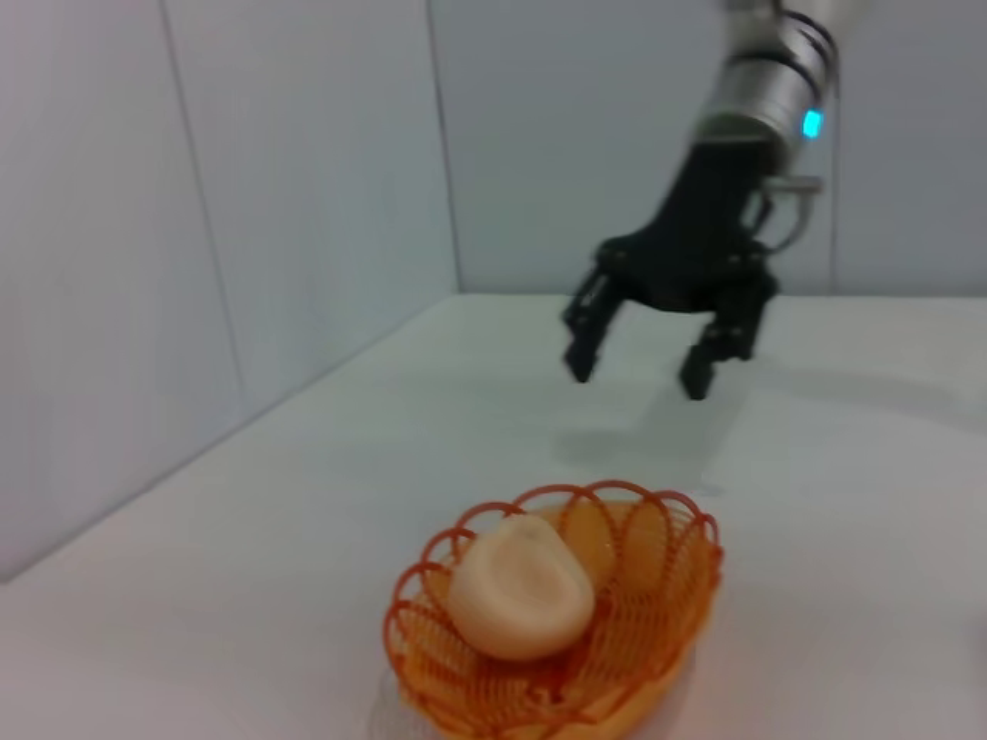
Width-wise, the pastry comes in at 0.06 metres.
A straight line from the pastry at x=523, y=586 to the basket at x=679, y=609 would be 0.07 metres long.
